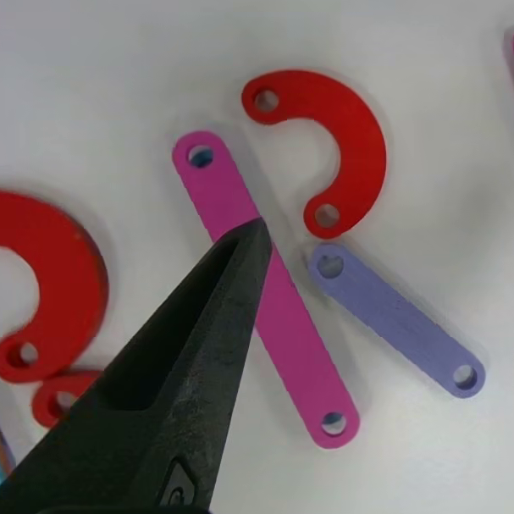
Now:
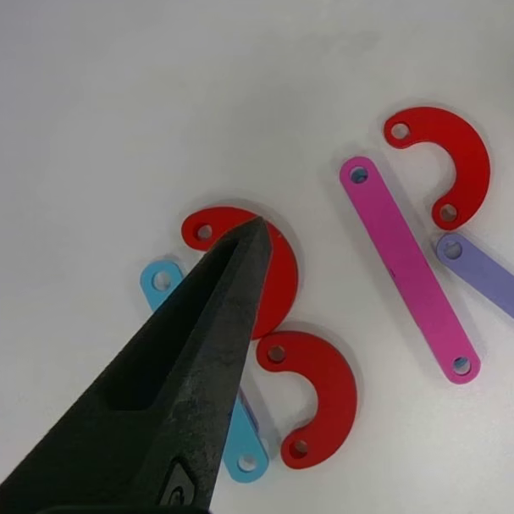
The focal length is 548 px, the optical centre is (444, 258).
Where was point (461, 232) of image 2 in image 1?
[344, 242]
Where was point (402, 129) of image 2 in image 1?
[270, 98]
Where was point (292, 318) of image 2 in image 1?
[96, 351]
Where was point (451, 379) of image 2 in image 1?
[319, 442]
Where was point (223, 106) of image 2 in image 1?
[8, 46]
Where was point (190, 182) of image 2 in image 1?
out of view
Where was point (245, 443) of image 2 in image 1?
out of view
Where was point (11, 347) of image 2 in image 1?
out of view
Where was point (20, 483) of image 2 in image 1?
on the gripper
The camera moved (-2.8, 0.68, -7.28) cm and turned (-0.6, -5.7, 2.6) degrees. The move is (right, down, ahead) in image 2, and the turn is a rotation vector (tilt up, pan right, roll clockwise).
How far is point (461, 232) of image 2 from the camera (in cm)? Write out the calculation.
Match in image 1: (344, 242)
Lens distortion: small
With the camera's turn undone = (344, 242) rotated by (0.6, 5.7, -2.6) degrees = (399, 240)
Parallax in x = 399 - 461 = -62 px
Pixels from centre = 399 - 444 = -45 px
Depth = (focal length * move right - pixels from centre * move ahead) / parallax = (548 * (-2.8) - (-45) * (-7.28)) / (-62) = (-1534.4 - 327.6) / (-62) = -1862 / (-62) = 30.0 cm
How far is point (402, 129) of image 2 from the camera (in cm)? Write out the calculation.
Match in image 1: (270, 98)
Lens distortion: small
With the camera's turn undone = (270, 98) rotated by (0.6, 5.7, -2.6) degrees = (321, 103)
Parallax in x = 321 - 402 = -81 px
Pixels from centre = 321 - 444 = -123 px
Depth = (focal length * move right - pixels from centre * move ahead) / parallax = (548 * (-2.8) - (-123) * (-7.28)) / (-81) = (-1534.4 - 895.44) / (-81) = -2429.84 / (-81) = 30.0 cm
